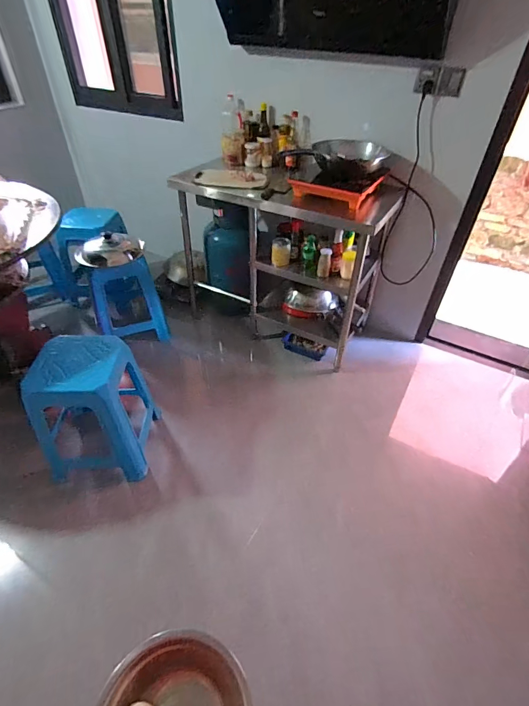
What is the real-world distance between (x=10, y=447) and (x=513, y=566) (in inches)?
73.10

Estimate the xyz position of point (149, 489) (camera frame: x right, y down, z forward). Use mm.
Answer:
(-447, 529, 1444)

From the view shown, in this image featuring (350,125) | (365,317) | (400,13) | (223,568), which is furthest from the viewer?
(365,317)

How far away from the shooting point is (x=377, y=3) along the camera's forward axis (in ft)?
4.392

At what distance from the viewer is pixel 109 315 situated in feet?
6.293

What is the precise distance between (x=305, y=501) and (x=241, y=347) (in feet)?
3.345

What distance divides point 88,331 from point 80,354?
0.938 meters

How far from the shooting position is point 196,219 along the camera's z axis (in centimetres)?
229.9

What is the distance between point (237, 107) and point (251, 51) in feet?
0.757

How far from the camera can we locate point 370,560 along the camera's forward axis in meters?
1.272

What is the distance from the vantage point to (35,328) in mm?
1896

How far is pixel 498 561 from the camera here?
1228 mm

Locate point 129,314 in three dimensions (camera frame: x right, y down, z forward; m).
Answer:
(-0.706, -0.198, 1.940)

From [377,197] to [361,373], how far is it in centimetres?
82.3

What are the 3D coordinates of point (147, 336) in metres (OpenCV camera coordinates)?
(-0.634, -0.091, 2.011)

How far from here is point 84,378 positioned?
1.271 meters

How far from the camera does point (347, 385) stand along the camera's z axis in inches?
72.76

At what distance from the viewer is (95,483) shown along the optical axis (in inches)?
55.75

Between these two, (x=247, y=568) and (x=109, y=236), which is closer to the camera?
(x=247, y=568)

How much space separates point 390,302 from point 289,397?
2.319 feet

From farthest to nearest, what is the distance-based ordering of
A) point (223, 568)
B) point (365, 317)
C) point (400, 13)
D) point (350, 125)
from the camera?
point (365, 317)
point (350, 125)
point (400, 13)
point (223, 568)

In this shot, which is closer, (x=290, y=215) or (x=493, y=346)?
(x=290, y=215)

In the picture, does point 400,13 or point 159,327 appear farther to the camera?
point 159,327
